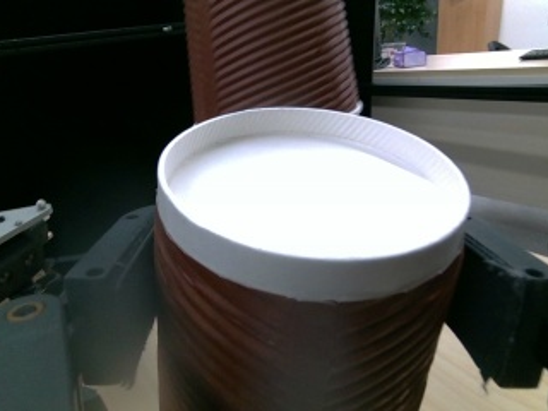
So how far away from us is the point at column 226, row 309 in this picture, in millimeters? about 62 mm
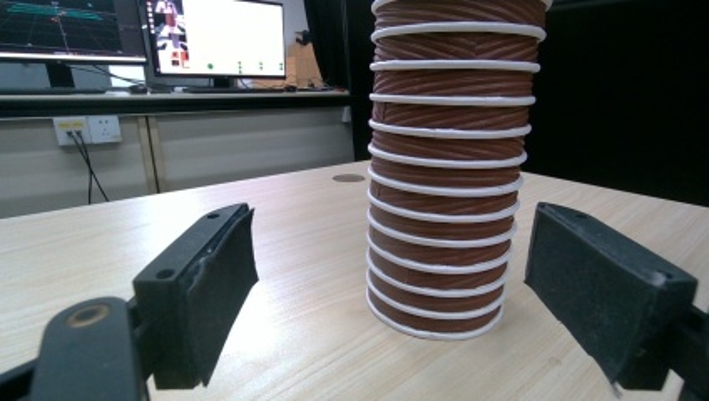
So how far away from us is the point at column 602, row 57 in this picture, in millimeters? about 680 mm
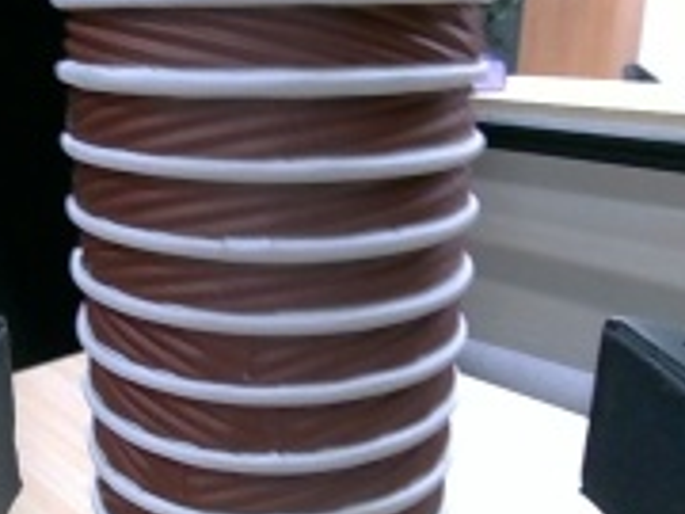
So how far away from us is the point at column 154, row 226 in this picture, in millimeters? about 150 mm
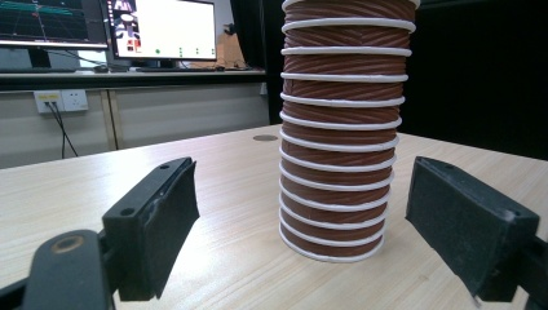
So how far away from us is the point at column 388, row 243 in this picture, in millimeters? about 224 mm
